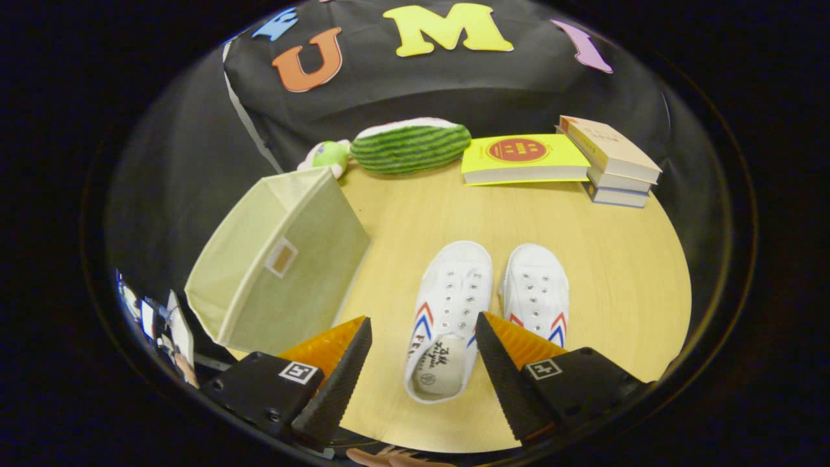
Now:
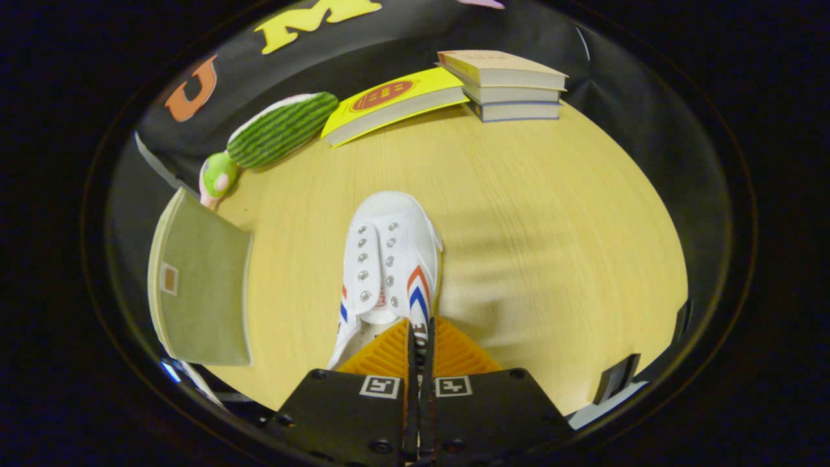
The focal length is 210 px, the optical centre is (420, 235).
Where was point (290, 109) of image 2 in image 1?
[436, 132]
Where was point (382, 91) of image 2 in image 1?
[517, 146]
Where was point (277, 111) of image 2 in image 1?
[423, 129]
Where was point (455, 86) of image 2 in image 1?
[583, 166]
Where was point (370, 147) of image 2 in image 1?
[505, 198]
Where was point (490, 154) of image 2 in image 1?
[595, 233]
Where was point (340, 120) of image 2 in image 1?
[481, 162]
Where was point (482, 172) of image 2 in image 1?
[589, 247]
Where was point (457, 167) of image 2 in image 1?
[574, 239]
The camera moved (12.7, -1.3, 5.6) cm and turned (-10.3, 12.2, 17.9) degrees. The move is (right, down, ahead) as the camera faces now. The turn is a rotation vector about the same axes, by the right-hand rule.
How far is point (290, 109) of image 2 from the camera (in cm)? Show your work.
In image 1: (436, 132)
Lens distortion: too large to triangulate
Depth by eye: about 28.0 cm
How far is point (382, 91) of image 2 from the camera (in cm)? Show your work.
In image 1: (517, 146)
Lens distortion: too large to triangulate
Depth by eye: about 32.4 cm
